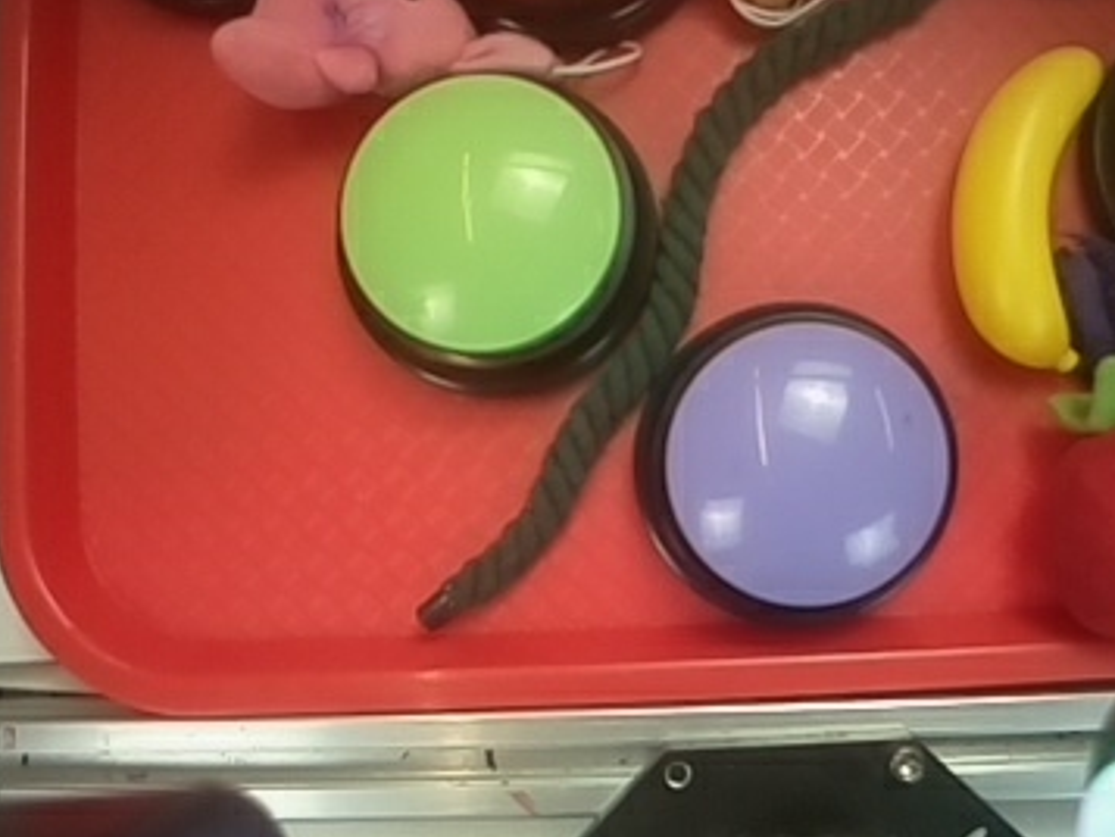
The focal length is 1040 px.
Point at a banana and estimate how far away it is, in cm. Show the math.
Pixel: (1010, 204)
Edges: (1002, 357), (1035, 59)
Size in pixels = √((1035 − 1002)² + (357 − 59)²) = 300 px
Actual size ≈ 8.4 cm
Depth = focal length × actual size ÷ size in pixels = 1040 × 8.4 ÷ 300 = 29.1 cm
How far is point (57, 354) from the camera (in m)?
0.290
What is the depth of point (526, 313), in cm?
25.9
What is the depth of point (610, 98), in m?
0.288
